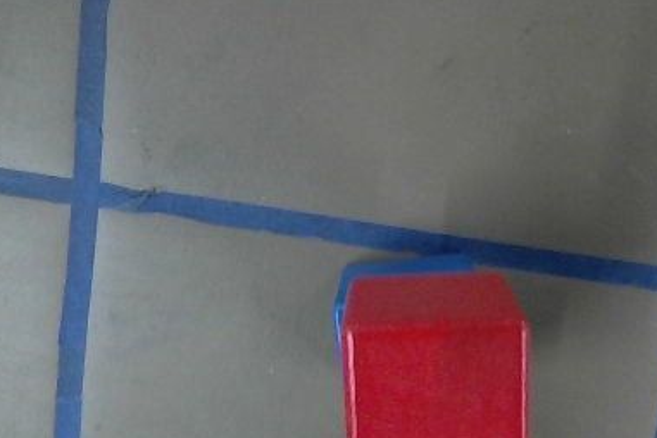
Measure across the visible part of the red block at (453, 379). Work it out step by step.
True span: about 4.8 cm
Opposite edges: (345, 383), (526, 377)
Span in the image = sqrt((526 - 345)^2 + (383 - 377)^2) = 181 px
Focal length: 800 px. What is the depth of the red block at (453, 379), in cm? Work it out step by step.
Distance = focal length * true span / span in the image = 800 * 4.8 / 181 = 21.2 cm
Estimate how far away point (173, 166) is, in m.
0.292
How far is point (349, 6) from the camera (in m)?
0.280
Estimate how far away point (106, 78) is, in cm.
28.4
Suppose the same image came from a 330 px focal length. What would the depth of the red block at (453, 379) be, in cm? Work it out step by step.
Distance = focal length * true span / span in the image = 330 * 4.8 / 181 = 8.8 cm
